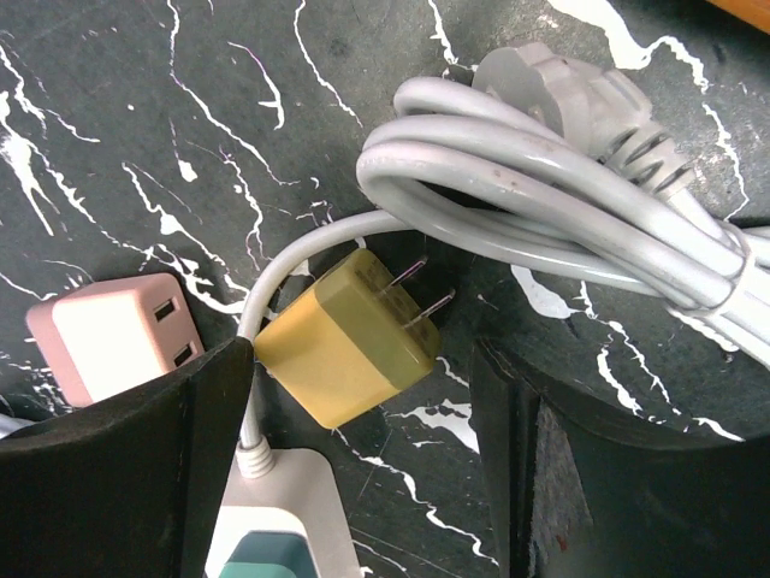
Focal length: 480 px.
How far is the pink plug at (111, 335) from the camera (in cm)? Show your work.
Real size ≈ 5.0 cm
Edge pixels: (46, 361), (187, 307)
Size in the image = √((187 − 46)² + (361 − 307)²) = 151 px
Depth = focal length × real size ÷ size in the image = 480 × 5.0 ÷ 151 = 15.9 cm
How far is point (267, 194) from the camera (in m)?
0.154
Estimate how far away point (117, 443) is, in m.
0.071
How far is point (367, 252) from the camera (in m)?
0.145
